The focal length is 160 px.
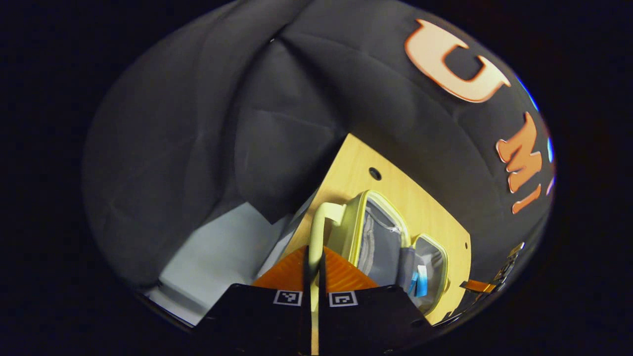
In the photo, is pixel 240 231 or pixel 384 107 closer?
pixel 384 107

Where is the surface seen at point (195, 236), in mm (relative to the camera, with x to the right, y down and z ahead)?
(-785, 414, 755)

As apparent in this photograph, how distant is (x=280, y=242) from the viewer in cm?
86.1

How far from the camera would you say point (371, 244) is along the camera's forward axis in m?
0.277

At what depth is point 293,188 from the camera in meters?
0.872

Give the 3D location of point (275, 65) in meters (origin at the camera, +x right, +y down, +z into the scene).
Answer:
(-0.135, -0.446, 0.385)

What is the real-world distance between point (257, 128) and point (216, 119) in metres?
0.212

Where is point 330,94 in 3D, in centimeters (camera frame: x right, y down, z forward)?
(5.3, -35.2, 49.0)

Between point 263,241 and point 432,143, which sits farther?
point 263,241

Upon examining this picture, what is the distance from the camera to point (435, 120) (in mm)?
389

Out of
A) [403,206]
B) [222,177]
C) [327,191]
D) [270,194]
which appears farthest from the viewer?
[270,194]

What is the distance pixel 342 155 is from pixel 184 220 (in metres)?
0.808

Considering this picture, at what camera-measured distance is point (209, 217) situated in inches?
31.62

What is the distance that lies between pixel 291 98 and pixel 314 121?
14.7 cm

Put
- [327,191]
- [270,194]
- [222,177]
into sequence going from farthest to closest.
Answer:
[270,194] > [222,177] > [327,191]

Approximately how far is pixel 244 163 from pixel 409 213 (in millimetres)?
755

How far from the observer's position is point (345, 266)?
0.342 ft

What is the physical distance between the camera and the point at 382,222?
0.314 meters

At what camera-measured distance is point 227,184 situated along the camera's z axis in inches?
29.93

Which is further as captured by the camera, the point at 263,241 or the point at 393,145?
the point at 263,241

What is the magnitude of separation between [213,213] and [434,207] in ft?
4.049

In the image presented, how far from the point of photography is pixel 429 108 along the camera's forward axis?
14.48 inches

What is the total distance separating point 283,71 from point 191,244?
1.175m
